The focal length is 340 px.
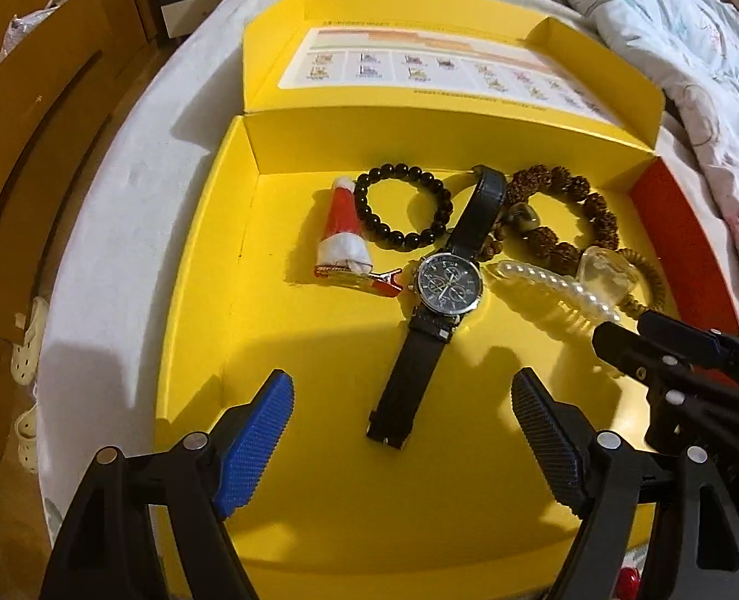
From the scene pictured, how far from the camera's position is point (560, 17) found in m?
0.396

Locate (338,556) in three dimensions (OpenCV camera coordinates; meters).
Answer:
(-0.018, 0.126, 0.132)

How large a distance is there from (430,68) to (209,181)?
0.609ft

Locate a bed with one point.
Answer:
[137, 210]

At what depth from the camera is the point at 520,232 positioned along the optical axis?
0.638 ft

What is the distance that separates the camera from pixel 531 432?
9.1 cm

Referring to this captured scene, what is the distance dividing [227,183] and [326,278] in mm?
80

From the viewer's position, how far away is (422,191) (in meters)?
0.219

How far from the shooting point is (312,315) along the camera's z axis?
0.183 m

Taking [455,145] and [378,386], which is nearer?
[378,386]

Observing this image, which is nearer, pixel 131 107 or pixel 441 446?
pixel 441 446

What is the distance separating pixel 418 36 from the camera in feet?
0.882

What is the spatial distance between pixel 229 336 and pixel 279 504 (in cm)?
9.3

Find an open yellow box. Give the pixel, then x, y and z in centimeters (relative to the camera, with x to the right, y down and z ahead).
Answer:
(197, 310), at (-8.0, 0.5, 14.4)

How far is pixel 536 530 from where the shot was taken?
13.3 cm

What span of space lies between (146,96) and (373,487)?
43.0cm

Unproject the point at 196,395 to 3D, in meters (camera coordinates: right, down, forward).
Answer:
(-0.079, 0.044, 0.137)

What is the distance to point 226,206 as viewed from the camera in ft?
0.569

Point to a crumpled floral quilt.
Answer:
(686, 51)

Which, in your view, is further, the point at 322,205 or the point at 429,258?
the point at 322,205
